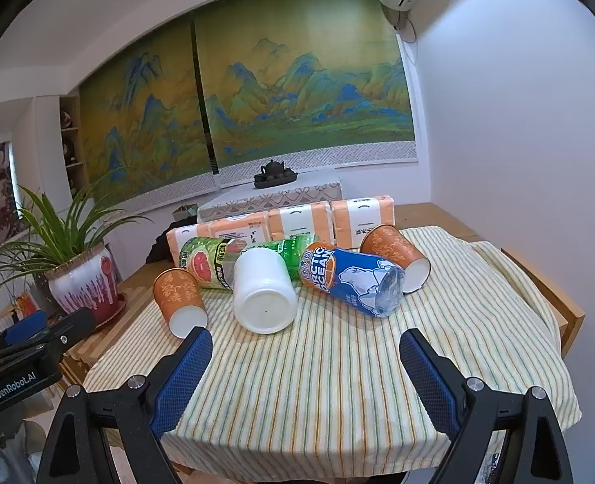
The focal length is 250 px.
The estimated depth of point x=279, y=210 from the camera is 460 mm.
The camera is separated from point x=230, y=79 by 1560 mm.
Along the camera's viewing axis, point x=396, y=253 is 303 mm out.
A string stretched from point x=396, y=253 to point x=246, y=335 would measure 213 mm.
